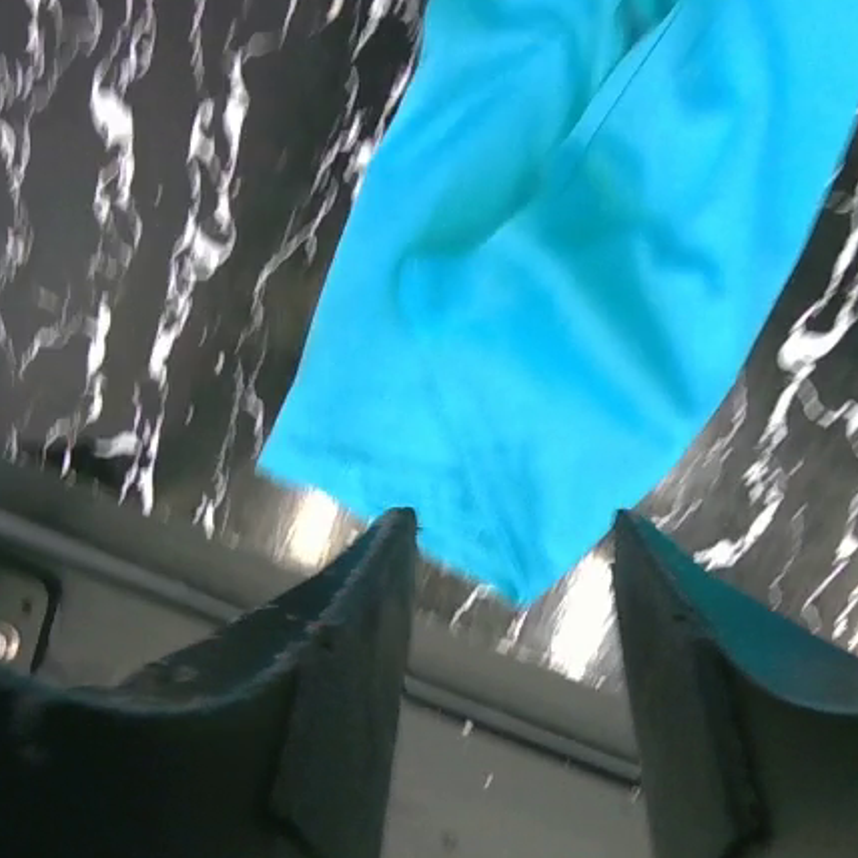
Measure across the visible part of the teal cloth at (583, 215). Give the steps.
Physical size ≈ 18.8 cm
Endpoints: (384, 137), (776, 292)
Size in the image = √((776 - 384)² + (292 - 137)²) = 422 px
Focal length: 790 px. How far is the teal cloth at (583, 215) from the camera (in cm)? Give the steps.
Depth = focal length · physical size / size in the image = 790 · 18.8 / 422 = 35.2 cm
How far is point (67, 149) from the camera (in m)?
0.38
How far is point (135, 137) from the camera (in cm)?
37.4
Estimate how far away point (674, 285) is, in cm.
33.6
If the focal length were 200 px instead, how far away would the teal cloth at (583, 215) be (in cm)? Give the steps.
Depth = focal length · physical size / size in the image = 200 · 18.8 / 422 = 8.9 cm
